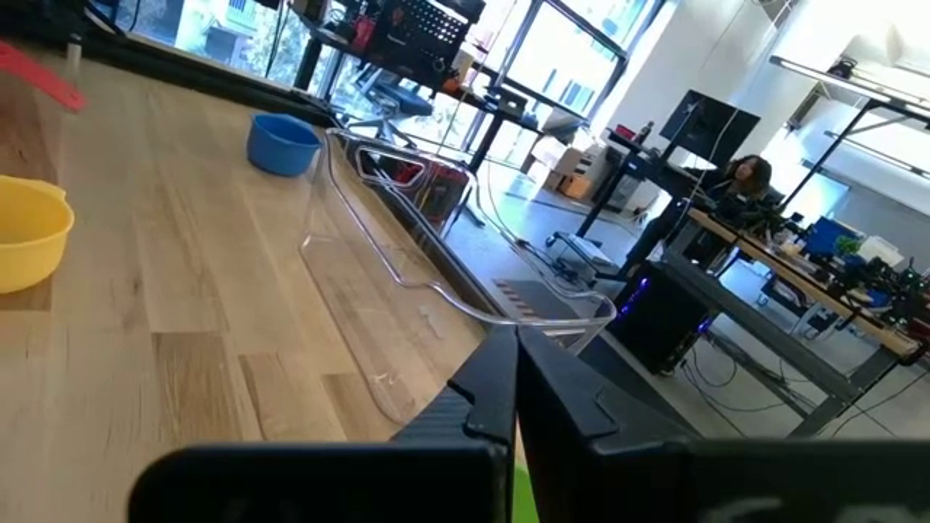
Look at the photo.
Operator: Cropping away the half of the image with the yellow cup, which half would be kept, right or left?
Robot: Right.
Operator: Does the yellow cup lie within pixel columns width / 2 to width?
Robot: No.
